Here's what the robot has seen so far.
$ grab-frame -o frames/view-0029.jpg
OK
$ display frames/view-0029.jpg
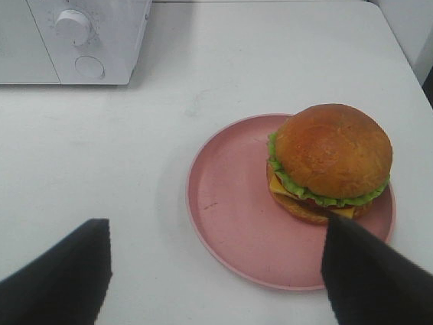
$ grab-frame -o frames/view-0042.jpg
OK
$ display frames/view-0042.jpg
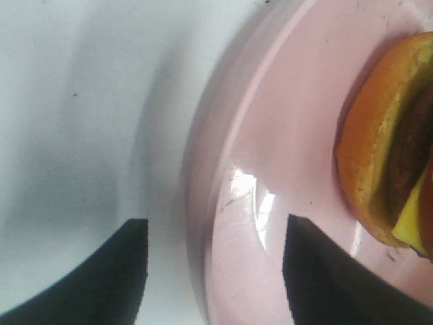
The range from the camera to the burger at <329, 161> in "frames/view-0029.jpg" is 34 cm.
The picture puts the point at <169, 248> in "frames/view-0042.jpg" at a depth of 15 cm.
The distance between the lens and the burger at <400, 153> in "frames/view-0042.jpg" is 16 cm.
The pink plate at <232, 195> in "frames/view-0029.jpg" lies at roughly 42 cm from the camera.
